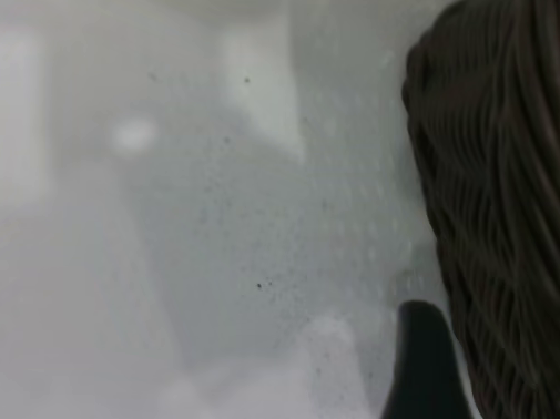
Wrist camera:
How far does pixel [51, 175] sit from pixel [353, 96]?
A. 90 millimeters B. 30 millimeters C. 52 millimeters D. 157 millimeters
A. 90 millimeters
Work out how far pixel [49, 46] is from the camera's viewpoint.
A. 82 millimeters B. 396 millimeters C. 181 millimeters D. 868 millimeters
C. 181 millimeters
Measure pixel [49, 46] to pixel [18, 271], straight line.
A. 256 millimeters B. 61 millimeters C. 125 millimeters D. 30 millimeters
B. 61 millimeters
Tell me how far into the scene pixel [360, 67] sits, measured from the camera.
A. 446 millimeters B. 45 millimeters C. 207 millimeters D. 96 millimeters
C. 207 millimeters
